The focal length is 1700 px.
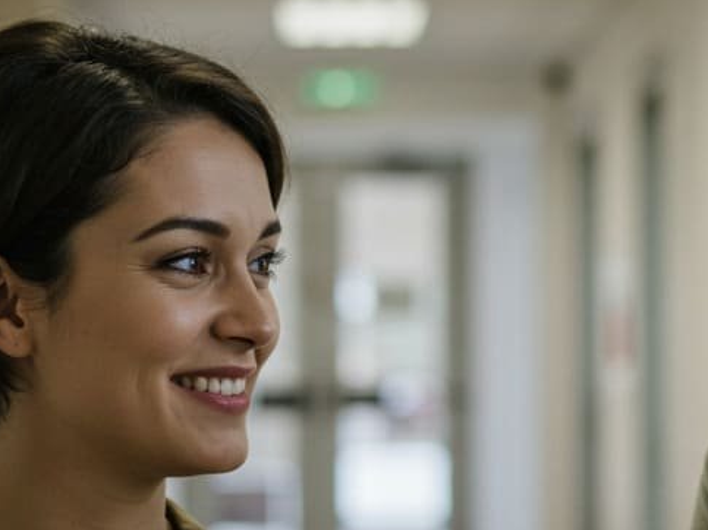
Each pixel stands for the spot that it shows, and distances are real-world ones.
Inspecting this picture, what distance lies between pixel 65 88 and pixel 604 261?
6.25m

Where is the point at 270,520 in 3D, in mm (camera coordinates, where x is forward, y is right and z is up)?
(10543, -507, -1569)

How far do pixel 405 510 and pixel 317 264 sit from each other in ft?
5.34

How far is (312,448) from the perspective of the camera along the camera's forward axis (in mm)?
10461

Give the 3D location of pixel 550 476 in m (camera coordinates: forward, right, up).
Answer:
(8.83, 1.02, -1.11)

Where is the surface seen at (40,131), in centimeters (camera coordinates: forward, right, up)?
(149, -27, 11)

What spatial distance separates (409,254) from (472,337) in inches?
25.5

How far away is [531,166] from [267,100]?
884 cm

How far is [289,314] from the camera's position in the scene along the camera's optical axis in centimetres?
1055

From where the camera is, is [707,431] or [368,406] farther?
[368,406]

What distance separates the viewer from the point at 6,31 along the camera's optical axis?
1.57 m

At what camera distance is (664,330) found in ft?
19.8

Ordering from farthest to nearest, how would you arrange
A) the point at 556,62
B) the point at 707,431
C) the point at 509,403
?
the point at 509,403, the point at 556,62, the point at 707,431

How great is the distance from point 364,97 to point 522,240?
2.66 metres

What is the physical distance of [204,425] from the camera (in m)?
1.48

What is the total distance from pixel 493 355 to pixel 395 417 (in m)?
0.72

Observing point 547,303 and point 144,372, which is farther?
point 547,303

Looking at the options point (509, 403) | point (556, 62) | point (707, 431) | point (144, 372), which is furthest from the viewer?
point (509, 403)

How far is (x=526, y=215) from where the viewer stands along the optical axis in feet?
34.4

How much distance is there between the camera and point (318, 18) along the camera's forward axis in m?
7.02

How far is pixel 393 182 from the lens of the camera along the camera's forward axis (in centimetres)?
1053

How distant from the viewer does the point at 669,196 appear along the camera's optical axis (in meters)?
5.89

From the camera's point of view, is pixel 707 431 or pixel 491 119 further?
pixel 491 119
